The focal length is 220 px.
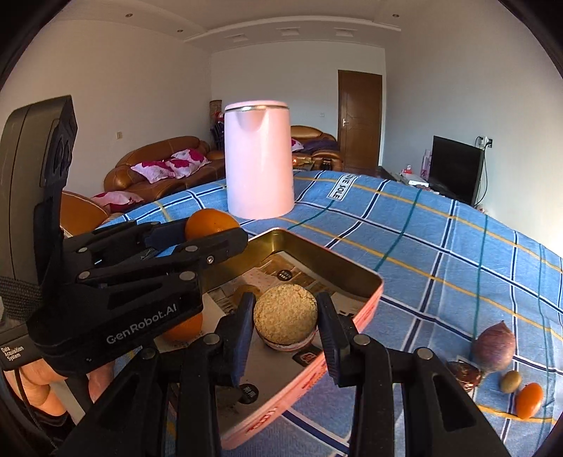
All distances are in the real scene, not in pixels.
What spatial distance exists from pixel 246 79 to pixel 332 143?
220.7 centimetres

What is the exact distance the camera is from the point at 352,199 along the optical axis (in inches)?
16.06

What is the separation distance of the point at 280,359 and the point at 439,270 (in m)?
0.250

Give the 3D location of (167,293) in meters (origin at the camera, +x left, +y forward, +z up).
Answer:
(0.045, 0.073, -0.020)

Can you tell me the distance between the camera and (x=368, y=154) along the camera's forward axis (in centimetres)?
390.1

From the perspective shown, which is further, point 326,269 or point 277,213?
point 277,213

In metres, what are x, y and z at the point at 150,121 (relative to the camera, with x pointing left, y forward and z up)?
(1.935, 2.332, 1.755)

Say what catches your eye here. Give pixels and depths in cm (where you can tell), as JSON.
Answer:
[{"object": "round crumb-coated cake", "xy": [285, 316], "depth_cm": 10.3}, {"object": "small orange fruit", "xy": [529, 401]}, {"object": "purple fruit", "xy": [494, 346]}, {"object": "small green fruit", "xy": [511, 381]}]

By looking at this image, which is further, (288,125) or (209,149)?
(209,149)

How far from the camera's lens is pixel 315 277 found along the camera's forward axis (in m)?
0.250

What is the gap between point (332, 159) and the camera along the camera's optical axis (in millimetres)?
3076

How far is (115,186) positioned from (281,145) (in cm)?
226.3

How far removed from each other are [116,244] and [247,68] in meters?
4.654

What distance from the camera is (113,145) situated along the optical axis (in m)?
1.838

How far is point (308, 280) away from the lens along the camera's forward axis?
24.9 cm

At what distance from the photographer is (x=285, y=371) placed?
153mm

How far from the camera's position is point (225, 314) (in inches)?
8.07

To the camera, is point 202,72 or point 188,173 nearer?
point 188,173
